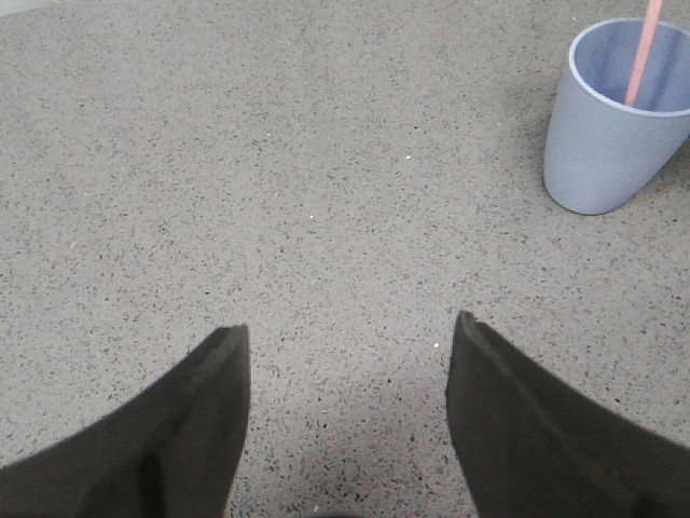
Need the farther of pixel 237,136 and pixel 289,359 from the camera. That's pixel 237,136.
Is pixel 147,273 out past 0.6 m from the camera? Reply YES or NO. NO
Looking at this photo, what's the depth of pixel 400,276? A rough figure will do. That's 0.34 m.
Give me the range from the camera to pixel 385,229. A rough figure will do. Around 0.36 m.
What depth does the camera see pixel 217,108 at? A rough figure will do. Depth: 0.43 m.
